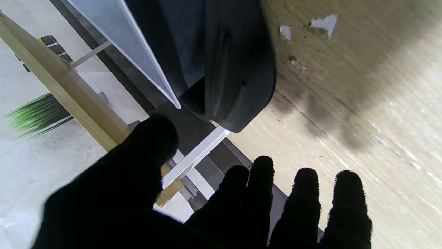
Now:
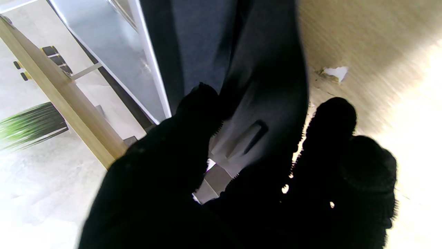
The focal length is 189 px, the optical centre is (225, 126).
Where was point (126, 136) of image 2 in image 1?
[131, 120]
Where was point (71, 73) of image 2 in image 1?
[71, 61]
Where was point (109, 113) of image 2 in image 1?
[113, 99]
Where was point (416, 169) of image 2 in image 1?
[420, 131]
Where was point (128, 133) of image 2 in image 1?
[133, 118]
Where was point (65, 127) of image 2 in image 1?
[70, 115]
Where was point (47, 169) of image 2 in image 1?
[58, 155]
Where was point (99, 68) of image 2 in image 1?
[98, 54]
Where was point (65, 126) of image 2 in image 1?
[70, 114]
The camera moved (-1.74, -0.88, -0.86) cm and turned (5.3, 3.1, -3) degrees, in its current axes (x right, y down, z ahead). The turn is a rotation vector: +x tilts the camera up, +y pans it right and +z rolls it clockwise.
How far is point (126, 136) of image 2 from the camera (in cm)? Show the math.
Match in image 1: (131, 120)
Lens distortion: small
Corrected for the turn = (131, 120) rotated by (-5.3, -3.1, 3) degrees = (118, 132)
Disparity in x = 118 - 126 = -8 px, too small to triangulate
Estimated depth ≈ 48.9 cm
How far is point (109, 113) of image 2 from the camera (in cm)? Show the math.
Match in image 1: (113, 99)
Lens distortion: small
Corrected for the turn = (113, 99) rotated by (-5.3, -3.1, 3) degrees = (101, 110)
Disparity in x = 101 - 109 = -8 px, too small to triangulate
Estimated depth ≈ 49.3 cm
